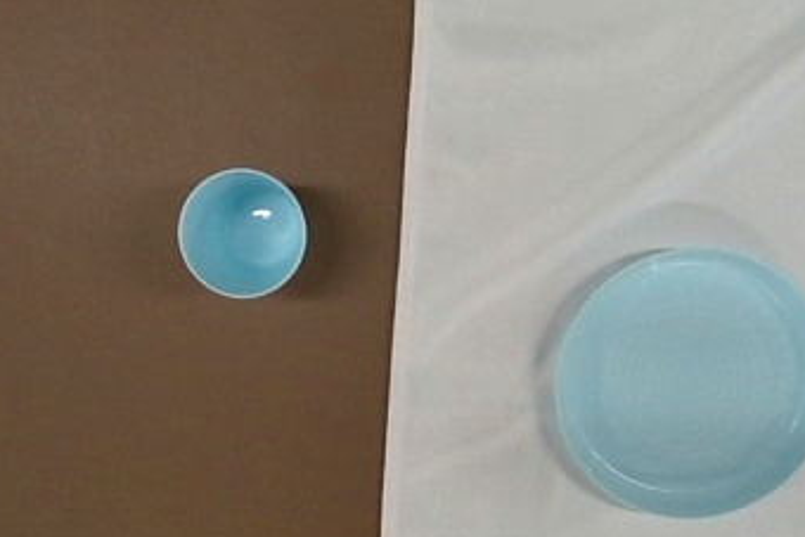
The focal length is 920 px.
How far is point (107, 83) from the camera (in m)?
0.61
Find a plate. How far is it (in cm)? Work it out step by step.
Location: (692, 393)
Opposite edges: (693, 249), (693, 516)
Size in the image = 516 - 249 = 267 px
Actual size ~ 18.4 cm
Depth = focal length * actual size / size in the image = 920 * 18.4 / 267 = 63.4 cm
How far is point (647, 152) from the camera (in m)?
0.61
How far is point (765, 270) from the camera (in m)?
0.61
